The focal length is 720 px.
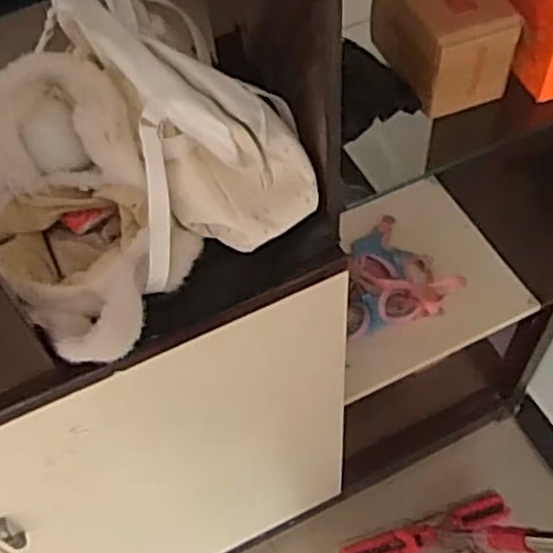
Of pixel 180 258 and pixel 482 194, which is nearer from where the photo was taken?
pixel 180 258

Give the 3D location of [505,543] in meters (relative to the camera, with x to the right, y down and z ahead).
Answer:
(0.291, 0.339, 0.903)

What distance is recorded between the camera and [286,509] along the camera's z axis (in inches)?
56.07

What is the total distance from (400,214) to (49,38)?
75.2cm

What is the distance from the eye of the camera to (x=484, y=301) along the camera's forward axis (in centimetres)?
124.5

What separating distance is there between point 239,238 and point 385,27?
0.342m

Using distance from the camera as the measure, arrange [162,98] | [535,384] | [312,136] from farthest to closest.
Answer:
[535,384] > [312,136] > [162,98]

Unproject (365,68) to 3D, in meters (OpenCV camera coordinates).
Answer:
(0.109, -0.252, 0.887)

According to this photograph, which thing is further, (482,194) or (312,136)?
(482,194)

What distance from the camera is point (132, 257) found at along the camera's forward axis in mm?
696

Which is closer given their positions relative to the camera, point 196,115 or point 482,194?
point 196,115

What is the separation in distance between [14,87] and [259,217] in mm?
263

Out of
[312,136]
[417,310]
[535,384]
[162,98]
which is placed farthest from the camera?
[535,384]

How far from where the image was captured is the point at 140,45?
2.201 ft

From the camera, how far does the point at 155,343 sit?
0.731m

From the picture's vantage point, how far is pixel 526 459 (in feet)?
4.894

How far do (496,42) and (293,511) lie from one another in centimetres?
99.2

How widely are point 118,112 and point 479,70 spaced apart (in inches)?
15.48

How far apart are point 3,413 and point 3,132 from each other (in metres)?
0.276

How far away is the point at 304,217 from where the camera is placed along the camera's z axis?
756mm

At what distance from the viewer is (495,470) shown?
150.7 centimetres

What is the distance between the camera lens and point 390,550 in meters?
1.296

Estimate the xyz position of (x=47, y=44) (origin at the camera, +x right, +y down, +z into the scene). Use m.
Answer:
(-0.238, -0.241, 0.772)
